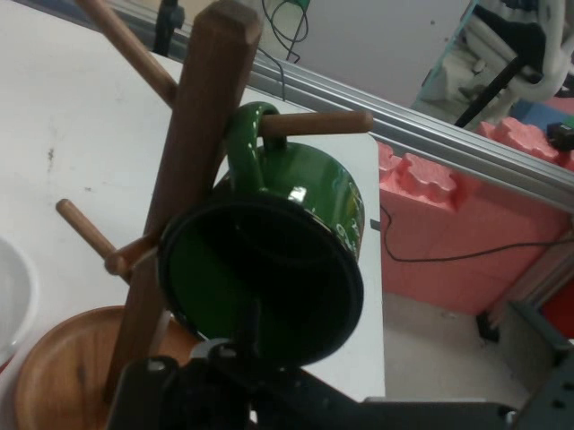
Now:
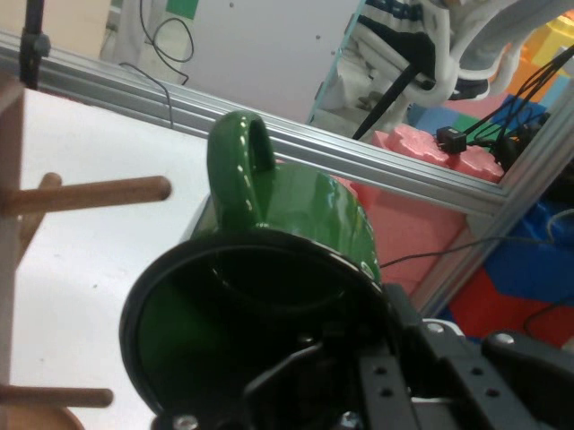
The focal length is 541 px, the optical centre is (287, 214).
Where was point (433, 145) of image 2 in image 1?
[543, 140]
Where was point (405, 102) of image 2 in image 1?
[511, 96]
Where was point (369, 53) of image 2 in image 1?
[477, 43]
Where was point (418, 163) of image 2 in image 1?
[525, 157]
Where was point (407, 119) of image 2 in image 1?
[509, 115]
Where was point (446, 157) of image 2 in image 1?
[555, 153]
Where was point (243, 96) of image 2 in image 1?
[349, 78]
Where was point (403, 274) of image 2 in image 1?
[495, 271]
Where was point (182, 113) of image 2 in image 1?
[295, 91]
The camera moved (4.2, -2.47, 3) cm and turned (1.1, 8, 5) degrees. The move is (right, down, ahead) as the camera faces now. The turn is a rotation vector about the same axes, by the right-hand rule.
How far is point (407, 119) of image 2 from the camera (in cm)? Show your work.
Match in image 1: (509, 115)
Lens distortion: small
Corrected for the turn = (509, 115) rotated by (-1.1, -8, -5) degrees = (416, 115)
Parallax in x = 416 - 407 = 9 px, too small to triangulate
Depth by eye ≈ 258.0 cm
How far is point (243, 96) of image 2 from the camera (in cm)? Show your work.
Match in image 1: (349, 78)
Lens distortion: small
Corrected for the turn = (349, 78) rotated by (-1.1, -8, -5) degrees = (262, 88)
Parallax in x = 262 - 243 = 19 px
Pixels from centre = 262 - 287 = -25 px
Depth = (focal length · move right - pixels from centre · move ahead) / parallax = (541 · 4.2 - (-25) · 3) / 19 = (2272.2 - (-75)) / 19 = 2347.2 / 19 = 123.5 cm
